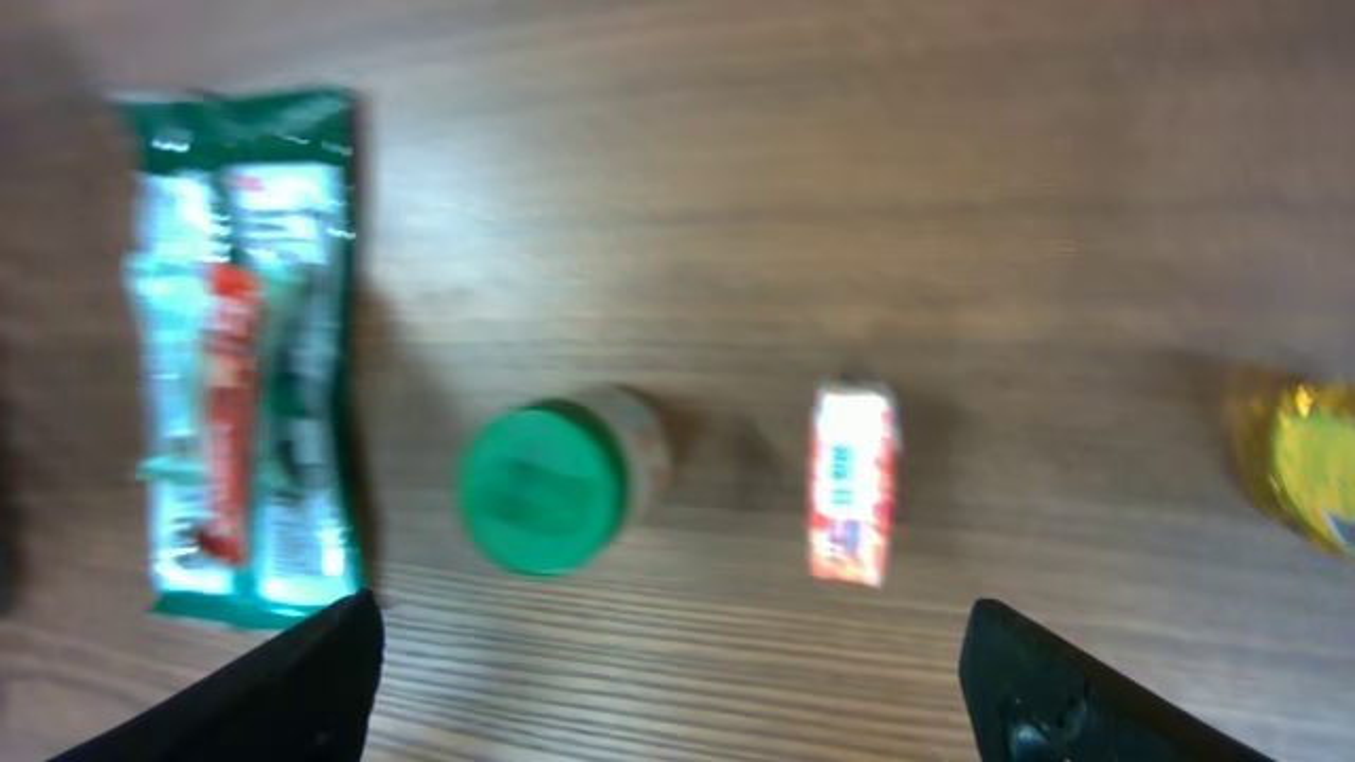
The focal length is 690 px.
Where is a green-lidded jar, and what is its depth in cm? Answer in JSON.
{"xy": [566, 464], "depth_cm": 25.2}
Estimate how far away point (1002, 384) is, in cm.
28.9
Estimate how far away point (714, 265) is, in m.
0.315
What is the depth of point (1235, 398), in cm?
26.7
